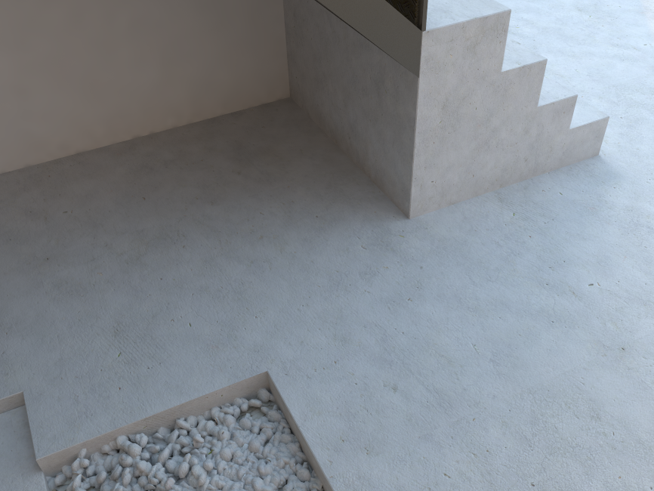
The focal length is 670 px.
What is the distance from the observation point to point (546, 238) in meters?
2.49

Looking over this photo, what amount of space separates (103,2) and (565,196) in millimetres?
2013

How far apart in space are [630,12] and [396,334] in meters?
2.96

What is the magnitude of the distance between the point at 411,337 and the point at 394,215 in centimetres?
64

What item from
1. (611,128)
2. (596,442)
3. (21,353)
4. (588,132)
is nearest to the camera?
(596,442)

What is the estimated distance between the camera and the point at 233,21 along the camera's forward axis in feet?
10.0

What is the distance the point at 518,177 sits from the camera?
276cm

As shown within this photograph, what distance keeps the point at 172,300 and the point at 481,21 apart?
1.38 m

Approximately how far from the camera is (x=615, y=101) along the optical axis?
3255 mm

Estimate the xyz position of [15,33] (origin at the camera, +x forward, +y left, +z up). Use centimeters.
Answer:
(268, 123, 83)

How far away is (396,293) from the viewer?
7.51 feet

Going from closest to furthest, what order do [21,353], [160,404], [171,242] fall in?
1. [160,404]
2. [21,353]
3. [171,242]

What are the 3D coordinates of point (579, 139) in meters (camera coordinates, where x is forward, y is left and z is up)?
(2.79, -1.03, 0.43)

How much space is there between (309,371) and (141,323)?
61cm

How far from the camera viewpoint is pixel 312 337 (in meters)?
2.14

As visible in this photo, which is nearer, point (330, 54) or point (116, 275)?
point (116, 275)

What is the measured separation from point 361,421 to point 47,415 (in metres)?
0.93

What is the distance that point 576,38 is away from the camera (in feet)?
12.5

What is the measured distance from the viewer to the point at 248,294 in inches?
90.9

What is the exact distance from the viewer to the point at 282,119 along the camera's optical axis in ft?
10.6

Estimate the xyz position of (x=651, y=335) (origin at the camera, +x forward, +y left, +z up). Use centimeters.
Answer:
(211, -102, -29)

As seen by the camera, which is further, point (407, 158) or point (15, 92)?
point (15, 92)

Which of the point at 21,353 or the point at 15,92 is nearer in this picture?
the point at 21,353
